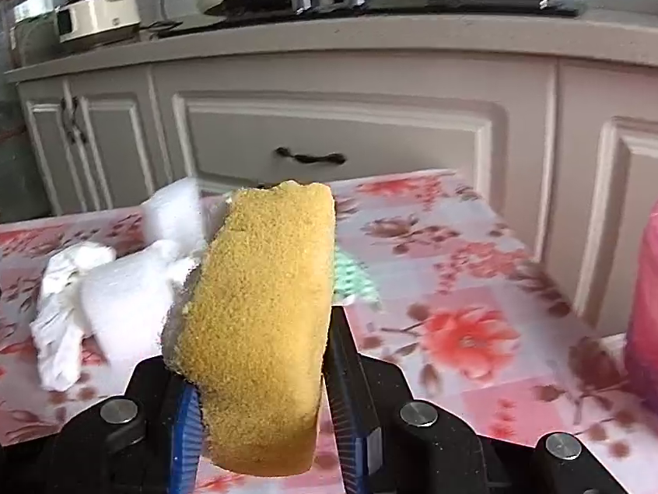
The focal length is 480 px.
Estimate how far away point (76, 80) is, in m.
1.125
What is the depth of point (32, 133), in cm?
143.2
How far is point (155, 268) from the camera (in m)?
0.342
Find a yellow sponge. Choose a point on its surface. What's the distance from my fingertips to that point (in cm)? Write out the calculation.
Where the fingertips would meet: pixel (270, 338), depth ≈ 12.9 cm
Yellow sponge: pixel (252, 338), depth ≈ 8.8 cm
Forward = object depth - fingertip depth = 8.8 - 12.9 = -4.1 cm
Right of the fingertips ≈ -0.4 cm
Down from the fingertips ≈ -1.2 cm
Distance = √(forward² + right² + down²) = √((-4.1)² + (-0.4)² + (-1.2)²) = 4.3 cm
